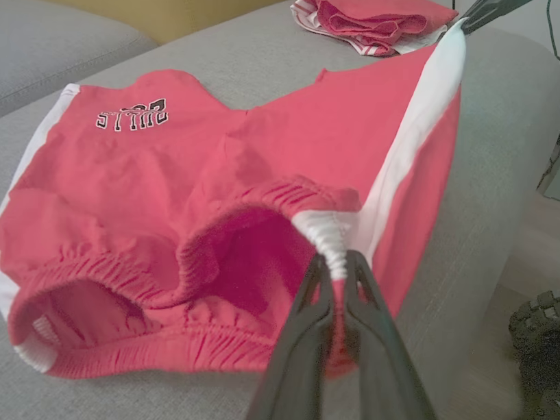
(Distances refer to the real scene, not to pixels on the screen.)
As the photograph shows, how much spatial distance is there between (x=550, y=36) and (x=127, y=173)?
35.46 inches

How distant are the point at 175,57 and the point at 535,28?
793 millimetres

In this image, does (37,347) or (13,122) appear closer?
(37,347)

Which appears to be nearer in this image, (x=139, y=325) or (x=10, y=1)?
(x=139, y=325)

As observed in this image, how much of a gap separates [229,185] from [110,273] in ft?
0.30

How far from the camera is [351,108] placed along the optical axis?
0.893 feet

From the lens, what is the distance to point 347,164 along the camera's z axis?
0.23 metres

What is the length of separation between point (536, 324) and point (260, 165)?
0.45 metres

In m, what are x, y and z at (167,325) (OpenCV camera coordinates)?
(-0.050, 0.052, 0.157)

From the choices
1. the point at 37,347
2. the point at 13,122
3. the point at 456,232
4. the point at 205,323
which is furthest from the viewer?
the point at 13,122

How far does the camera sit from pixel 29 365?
0.18 meters

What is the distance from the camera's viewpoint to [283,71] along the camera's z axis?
378 millimetres

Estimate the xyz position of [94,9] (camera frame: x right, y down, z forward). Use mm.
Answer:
(-395, -432, 800)

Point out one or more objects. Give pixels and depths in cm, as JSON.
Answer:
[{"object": "shorts", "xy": [173, 156], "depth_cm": 27.7}]

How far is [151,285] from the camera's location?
6.49 inches

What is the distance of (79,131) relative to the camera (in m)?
0.30

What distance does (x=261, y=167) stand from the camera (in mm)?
250

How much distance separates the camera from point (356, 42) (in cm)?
41.7
